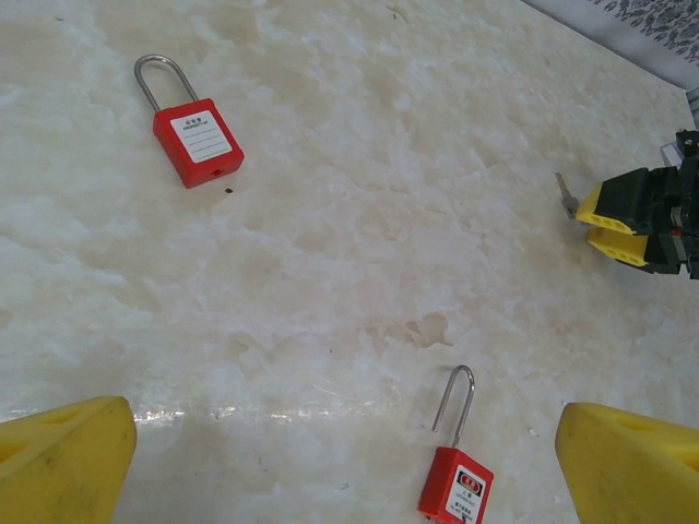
Q: Moving sideways, through which edge could the shackle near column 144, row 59 leave the frame only after the longer trip: right or left?
[A] right [B] left
A: A
Q: Because of the padlock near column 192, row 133, which side of the frame is the safe lane, left or right?
[A] right [B] left
A: A
